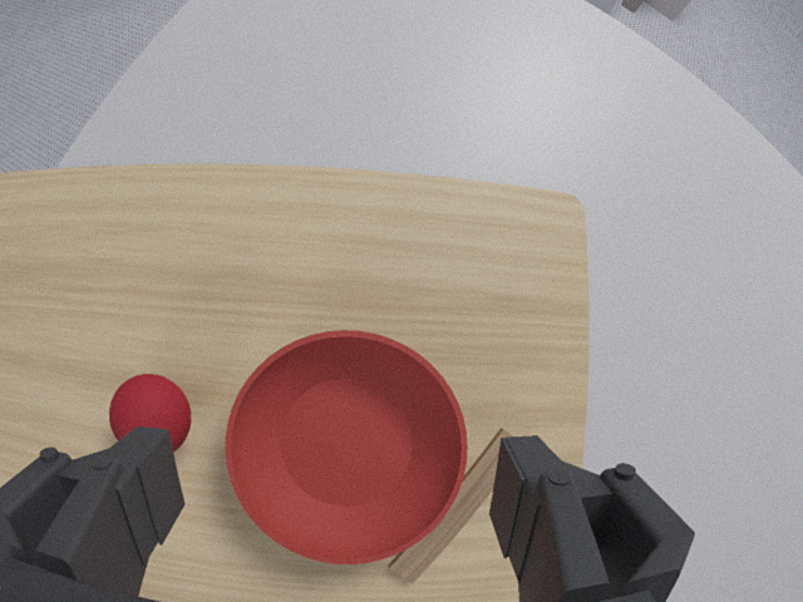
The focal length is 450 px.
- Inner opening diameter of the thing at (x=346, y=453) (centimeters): 10.6
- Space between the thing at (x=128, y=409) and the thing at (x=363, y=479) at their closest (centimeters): 2.2
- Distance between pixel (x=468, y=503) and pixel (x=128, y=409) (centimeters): 17.6
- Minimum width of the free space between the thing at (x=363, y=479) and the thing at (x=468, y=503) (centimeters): 1.7
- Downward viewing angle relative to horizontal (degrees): 79
